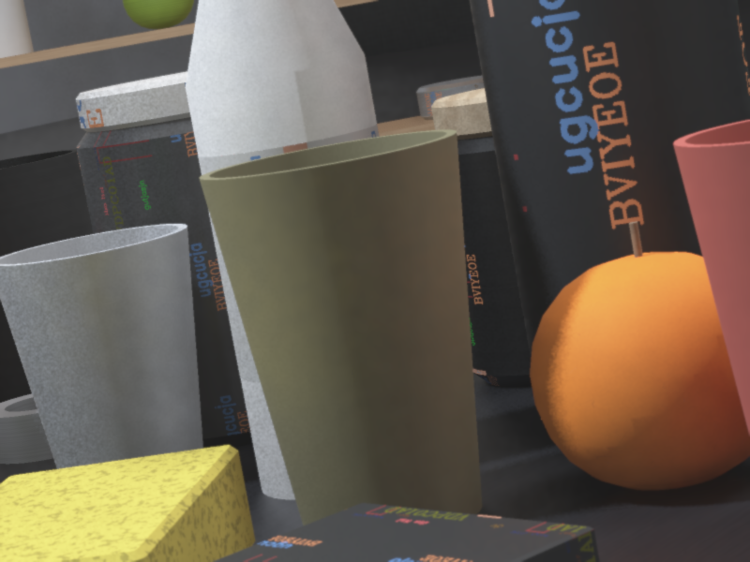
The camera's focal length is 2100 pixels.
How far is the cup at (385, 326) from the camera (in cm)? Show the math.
Real size ~ 6.6 cm
Endpoints: (246, 336), (469, 321)
Size in the image = sqrt((469 - 246)**2 + (336 - 321)**2) = 224 px
Depth = focal length * real size / size in the image = 2100 * 6.6 / 224 = 61.9 cm
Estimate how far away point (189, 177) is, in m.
0.766
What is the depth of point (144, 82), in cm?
78.2
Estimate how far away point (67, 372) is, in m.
0.708
